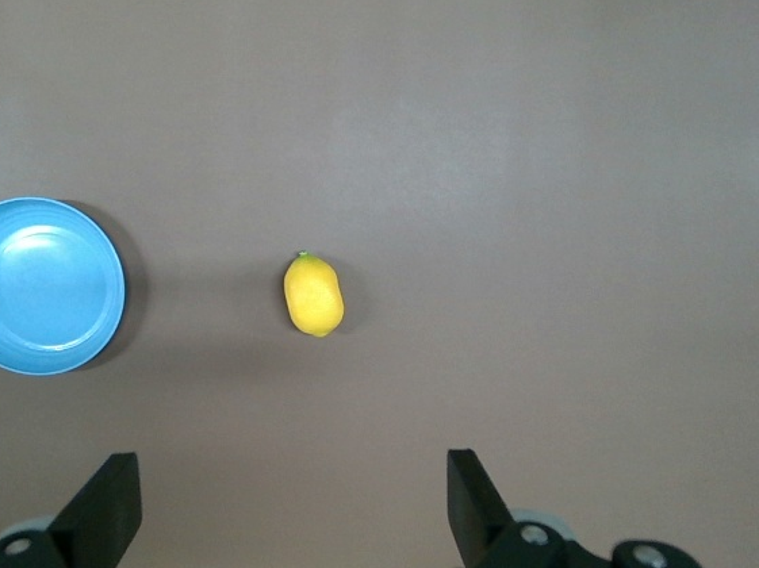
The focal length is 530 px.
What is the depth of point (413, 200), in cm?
58.7
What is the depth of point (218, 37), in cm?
56.9
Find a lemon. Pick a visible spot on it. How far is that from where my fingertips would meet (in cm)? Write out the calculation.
Where the fingertips would meet: at (294, 457), depth ≈ 16.4 cm
Lemon: at (315, 304), depth ≈ 54.4 cm
Ahead = object depth − fingertip depth = 54.4 − 16.4 = 38.0 cm
Right of the fingertips ≈ -0.3 cm
Down from the fingertips ≈ -2.1 cm
Total distance = √(ahead² + right² + down²) = √(38.0² + (-0.3)² + (-2.1)²) = 38.1 cm
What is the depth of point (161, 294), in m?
0.599
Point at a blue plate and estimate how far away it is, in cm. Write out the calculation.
Location: (33, 271)
Edges: (34, 198), (34, 373)
Apparent size = 373 − 198 = 175 px
Physical size ≈ 19.8 cm
Distance = focal length × physical size ÷ apparent size = 530 × 19.8 ÷ 175 = 60.0 cm
